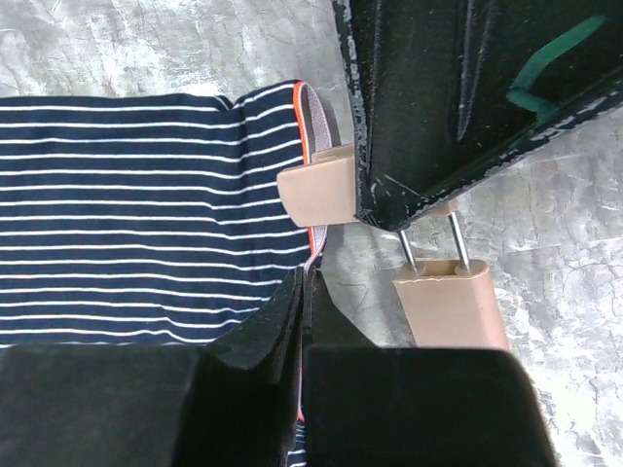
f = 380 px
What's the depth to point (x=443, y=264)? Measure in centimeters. 11.9 cm.
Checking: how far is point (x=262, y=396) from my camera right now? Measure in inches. 1.9 in.
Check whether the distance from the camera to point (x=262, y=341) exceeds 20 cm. No.
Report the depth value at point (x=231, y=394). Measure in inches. 1.7 in.
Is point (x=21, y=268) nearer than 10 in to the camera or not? Yes.
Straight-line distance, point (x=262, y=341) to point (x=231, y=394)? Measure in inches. 1.4 in.
